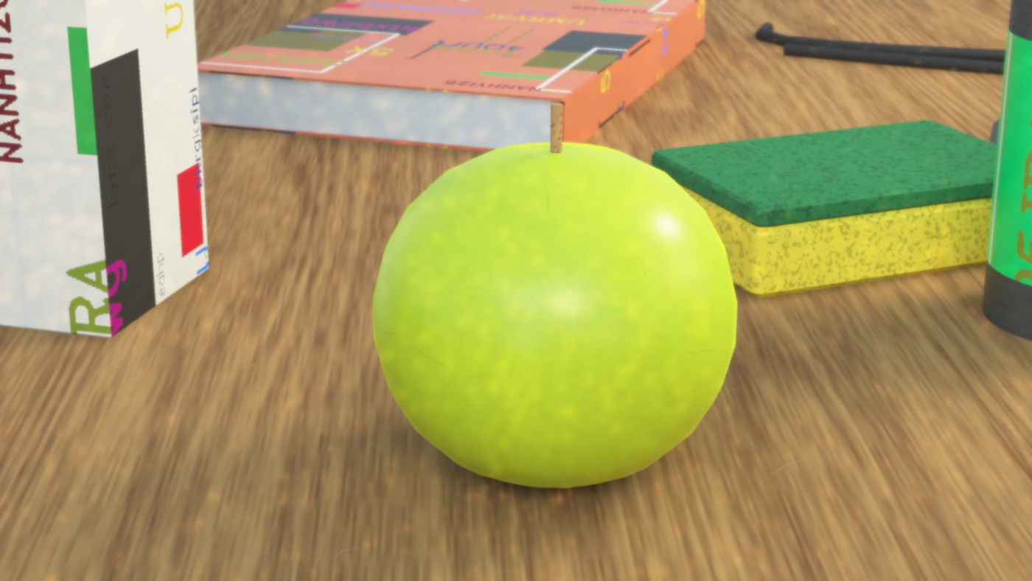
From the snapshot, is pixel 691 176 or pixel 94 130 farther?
pixel 691 176

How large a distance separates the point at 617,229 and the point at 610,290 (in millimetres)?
13

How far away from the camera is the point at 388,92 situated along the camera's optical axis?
65.5cm

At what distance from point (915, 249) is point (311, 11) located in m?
0.46

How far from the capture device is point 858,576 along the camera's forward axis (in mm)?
349

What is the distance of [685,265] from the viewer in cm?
35.8

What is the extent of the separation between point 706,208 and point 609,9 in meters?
0.29

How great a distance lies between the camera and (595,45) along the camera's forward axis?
2.356ft

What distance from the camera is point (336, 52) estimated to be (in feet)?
2.31

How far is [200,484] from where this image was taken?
15.25 inches

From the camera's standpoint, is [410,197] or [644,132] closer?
[410,197]

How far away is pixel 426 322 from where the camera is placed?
1.169 ft

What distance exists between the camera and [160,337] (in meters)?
0.47

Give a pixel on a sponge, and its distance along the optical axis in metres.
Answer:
[842,203], 0.499 metres

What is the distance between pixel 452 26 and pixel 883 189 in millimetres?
291

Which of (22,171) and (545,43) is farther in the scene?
(545,43)

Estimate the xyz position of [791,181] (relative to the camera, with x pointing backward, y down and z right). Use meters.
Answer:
(-0.515, -0.031, 0.079)

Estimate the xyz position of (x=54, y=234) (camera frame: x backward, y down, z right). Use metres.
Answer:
(-0.463, -0.015, -0.120)
